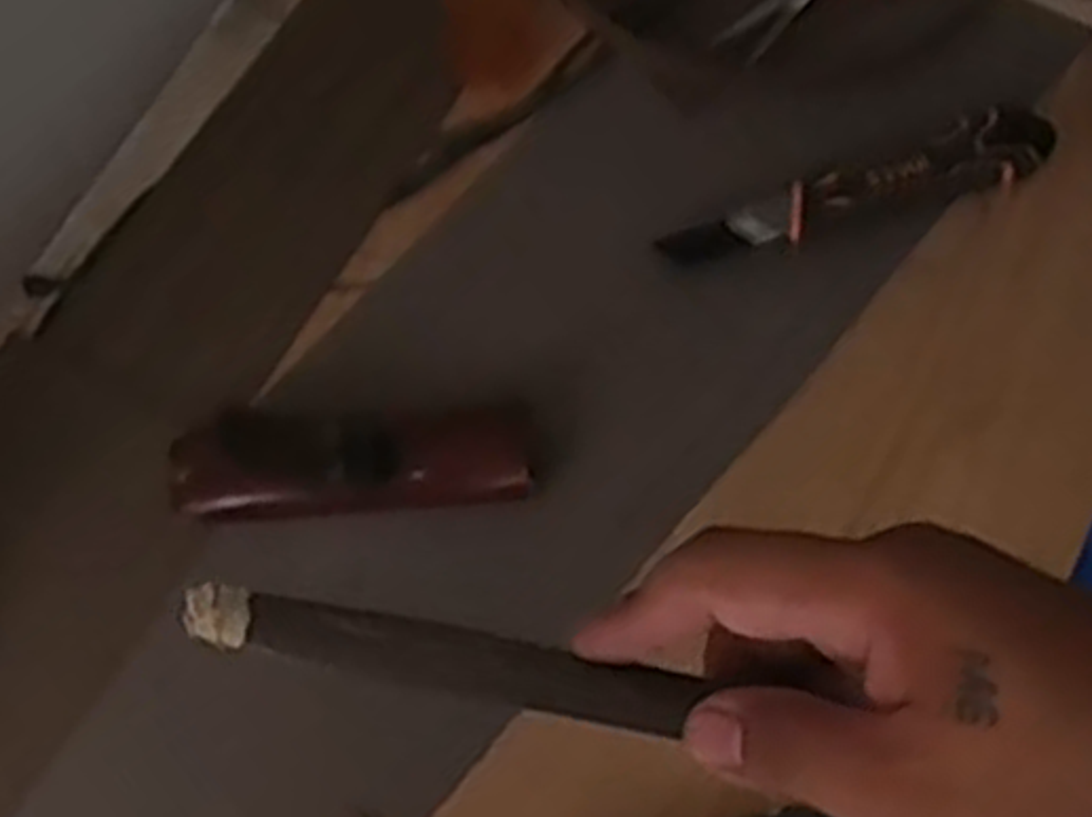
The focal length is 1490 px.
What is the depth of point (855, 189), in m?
0.858
